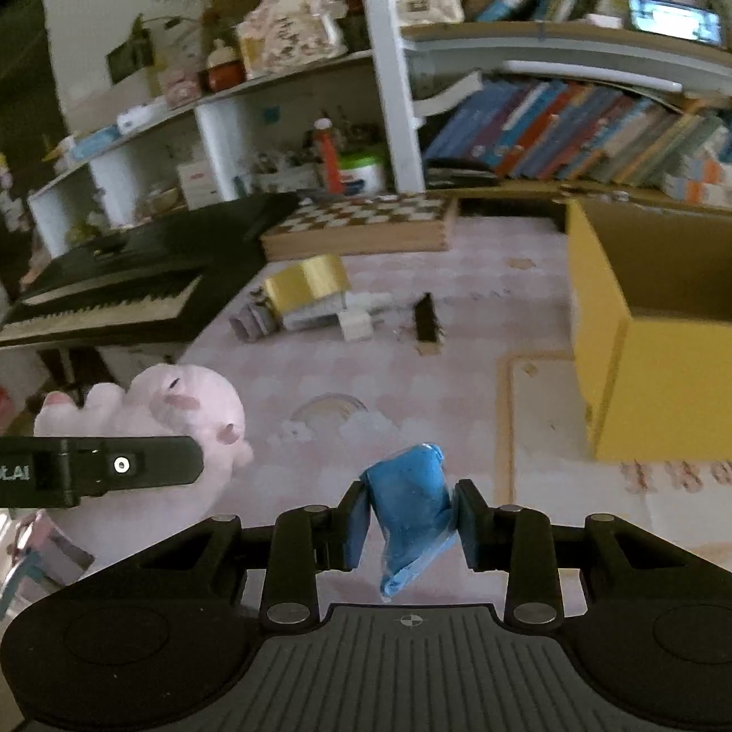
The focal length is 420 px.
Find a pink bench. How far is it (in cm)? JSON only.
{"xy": [468, 293], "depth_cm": 44.4}
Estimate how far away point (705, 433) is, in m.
0.224
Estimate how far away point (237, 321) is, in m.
0.413
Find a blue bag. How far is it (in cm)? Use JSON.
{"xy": [412, 496], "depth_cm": 12.3}
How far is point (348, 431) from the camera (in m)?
0.315
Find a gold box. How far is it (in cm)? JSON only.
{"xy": [311, 282], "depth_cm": 39.5}
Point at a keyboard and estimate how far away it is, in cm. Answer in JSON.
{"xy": [114, 293], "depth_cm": 62.0}
